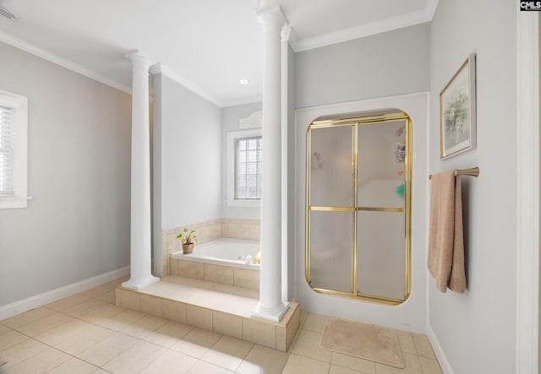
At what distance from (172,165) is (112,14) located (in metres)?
1.57

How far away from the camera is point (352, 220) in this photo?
2.26 metres

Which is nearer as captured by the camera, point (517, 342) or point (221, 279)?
point (517, 342)

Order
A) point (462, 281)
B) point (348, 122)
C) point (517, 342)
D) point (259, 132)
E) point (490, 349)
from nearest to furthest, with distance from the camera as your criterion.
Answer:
point (517, 342) < point (490, 349) < point (462, 281) < point (348, 122) < point (259, 132)

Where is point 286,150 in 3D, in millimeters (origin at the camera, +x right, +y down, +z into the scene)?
(147, -341, 2141)

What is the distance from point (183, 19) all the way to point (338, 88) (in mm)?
1528

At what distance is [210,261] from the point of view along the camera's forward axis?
271 cm

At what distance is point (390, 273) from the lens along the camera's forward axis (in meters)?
2.12

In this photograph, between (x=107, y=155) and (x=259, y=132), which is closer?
(x=107, y=155)

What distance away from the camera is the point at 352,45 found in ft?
7.03

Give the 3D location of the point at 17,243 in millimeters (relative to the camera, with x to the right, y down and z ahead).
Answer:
(-2502, 560, 2252)

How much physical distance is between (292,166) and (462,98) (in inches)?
53.2

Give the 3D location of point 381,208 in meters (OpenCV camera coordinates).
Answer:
(1.05, 0.20, 2.16)

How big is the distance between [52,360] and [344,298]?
2.37m

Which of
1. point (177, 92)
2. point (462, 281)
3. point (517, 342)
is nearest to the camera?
point (517, 342)

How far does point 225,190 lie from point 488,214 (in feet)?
11.1

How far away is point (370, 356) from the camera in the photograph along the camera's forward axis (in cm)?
170

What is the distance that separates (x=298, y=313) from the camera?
2.07 m

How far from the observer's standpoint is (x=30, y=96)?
2.34 meters

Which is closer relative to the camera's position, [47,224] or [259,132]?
[47,224]

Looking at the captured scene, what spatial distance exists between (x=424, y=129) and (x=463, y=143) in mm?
792

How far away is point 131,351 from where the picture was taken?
1.76m

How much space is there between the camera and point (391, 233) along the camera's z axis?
213cm
